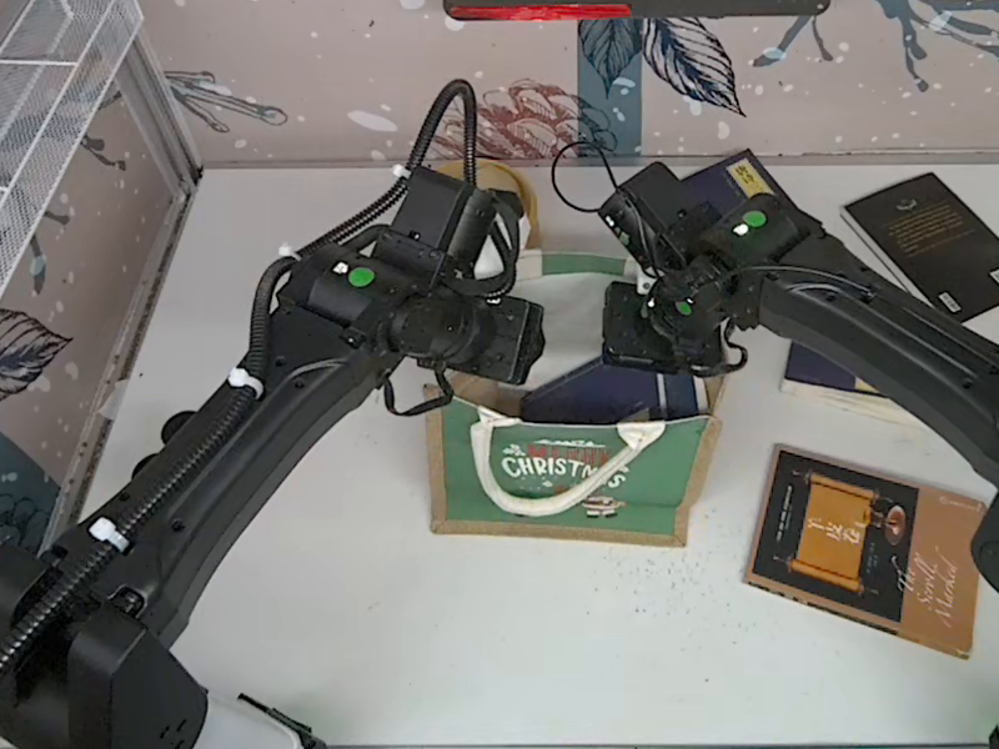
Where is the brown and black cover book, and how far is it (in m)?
(861, 543), 0.878 m
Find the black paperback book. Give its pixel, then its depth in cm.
(922, 216), 115.0 cm
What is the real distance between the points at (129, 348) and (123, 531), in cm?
75.5
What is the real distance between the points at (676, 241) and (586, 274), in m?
0.22
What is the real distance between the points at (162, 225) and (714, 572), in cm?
85.6
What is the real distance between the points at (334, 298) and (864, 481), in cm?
62.0
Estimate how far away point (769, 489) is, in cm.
91.5
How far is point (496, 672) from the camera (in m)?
0.85
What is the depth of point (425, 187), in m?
0.61
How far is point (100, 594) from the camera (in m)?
0.42
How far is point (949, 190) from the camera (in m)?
1.19
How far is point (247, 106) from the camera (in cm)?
120.9
